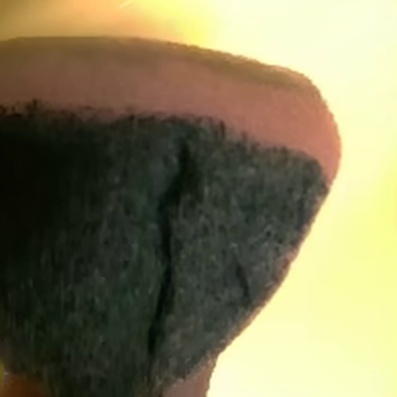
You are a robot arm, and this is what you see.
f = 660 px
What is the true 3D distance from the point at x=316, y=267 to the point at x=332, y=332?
1.8 centimetres.
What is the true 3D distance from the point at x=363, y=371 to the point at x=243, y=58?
8.4 centimetres.
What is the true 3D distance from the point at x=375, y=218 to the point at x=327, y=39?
4.2 centimetres.
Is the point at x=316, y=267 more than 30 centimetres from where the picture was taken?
No.
